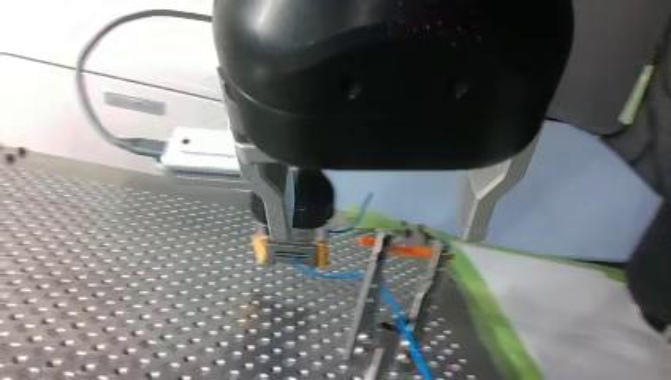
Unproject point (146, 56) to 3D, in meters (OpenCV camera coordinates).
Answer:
(-0.409, -0.313, 1.015)

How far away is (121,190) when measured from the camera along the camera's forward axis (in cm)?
56.6

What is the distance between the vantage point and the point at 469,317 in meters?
0.486

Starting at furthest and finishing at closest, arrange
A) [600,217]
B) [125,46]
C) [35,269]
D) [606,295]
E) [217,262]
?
[125,46], [600,217], [606,295], [217,262], [35,269]

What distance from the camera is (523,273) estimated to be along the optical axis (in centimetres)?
64.5

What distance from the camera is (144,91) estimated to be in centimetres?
102.9

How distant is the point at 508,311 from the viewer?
52.4 centimetres

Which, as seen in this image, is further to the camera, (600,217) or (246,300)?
(600,217)

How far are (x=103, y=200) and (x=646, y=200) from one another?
91.9 cm

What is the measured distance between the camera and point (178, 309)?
385 millimetres

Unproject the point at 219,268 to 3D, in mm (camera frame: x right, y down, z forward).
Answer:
(-116, 60, 458)

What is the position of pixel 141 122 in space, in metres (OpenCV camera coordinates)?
(-0.432, -0.178, 1.045)

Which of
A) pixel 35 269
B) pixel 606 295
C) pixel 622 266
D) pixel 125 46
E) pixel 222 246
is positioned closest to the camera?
pixel 35 269

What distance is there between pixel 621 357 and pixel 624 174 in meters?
0.587

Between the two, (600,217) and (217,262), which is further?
(600,217)

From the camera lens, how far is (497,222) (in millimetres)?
798

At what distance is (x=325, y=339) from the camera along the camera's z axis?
395 millimetres

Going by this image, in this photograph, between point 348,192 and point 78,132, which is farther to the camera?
point 78,132

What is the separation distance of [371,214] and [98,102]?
689mm

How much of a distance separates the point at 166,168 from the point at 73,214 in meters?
0.257

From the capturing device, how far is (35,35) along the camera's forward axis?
0.963m

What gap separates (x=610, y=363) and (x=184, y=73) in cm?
92.9

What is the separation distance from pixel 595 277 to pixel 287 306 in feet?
1.654
